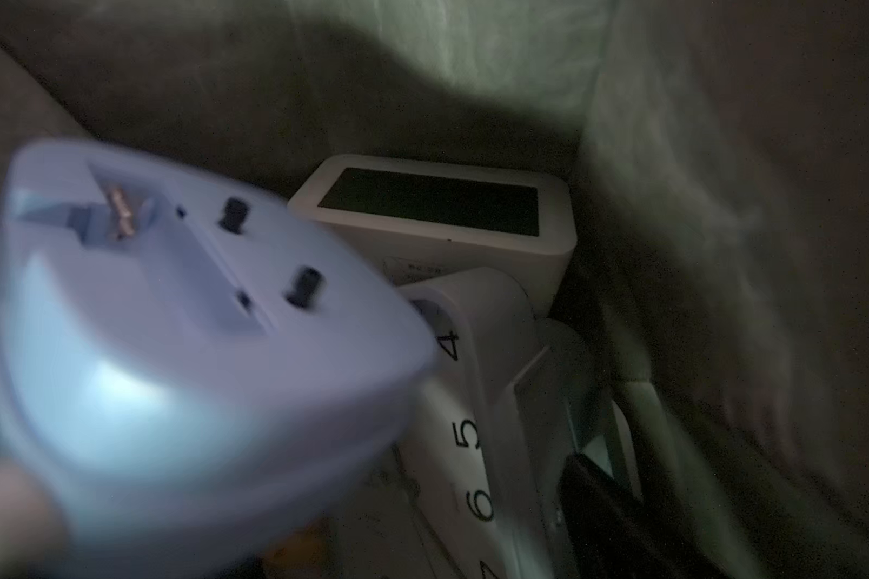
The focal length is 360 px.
(1) Are you pointing at the white digital clock at (431, 219) closely enough that the miss is under 2 centimeters?
Solution: no
(2) What's the distance to the white digital clock at (431, 219) from the camera position?
Solution: 17 centimeters
